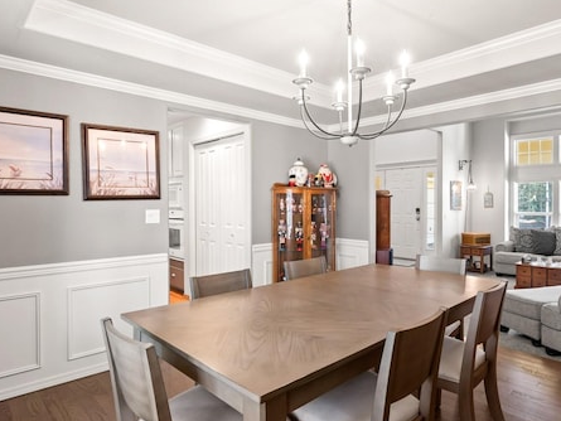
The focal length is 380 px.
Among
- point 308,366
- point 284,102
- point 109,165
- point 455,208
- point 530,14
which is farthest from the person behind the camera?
point 455,208

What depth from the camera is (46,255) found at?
2.91 m

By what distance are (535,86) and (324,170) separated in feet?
7.41

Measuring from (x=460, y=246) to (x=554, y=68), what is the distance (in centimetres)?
521

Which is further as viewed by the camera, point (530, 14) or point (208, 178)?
point (208, 178)

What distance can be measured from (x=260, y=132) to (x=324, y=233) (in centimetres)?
139

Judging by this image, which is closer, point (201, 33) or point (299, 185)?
point (201, 33)

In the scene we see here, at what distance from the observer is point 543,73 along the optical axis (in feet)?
9.25

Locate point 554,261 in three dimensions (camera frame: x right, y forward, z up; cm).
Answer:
(434, 575, -81)

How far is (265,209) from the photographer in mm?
4279

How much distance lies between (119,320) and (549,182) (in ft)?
25.0

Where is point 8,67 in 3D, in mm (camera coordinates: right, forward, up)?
(-1832, 2760, 965)

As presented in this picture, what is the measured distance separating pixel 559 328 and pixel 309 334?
9.25ft

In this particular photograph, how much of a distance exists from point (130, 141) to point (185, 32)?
1.06 metres

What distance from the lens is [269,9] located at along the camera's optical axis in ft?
7.73

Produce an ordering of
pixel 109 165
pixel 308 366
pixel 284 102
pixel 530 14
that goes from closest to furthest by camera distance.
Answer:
pixel 308 366 → pixel 530 14 → pixel 109 165 → pixel 284 102

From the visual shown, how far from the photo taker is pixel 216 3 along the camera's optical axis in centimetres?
229

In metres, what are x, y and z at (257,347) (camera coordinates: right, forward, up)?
(-0.08, 1.40, -0.50)

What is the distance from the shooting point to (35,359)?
9.36 ft

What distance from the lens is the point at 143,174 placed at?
3.35 metres

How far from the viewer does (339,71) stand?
3380 millimetres

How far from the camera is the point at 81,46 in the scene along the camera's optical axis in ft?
8.21
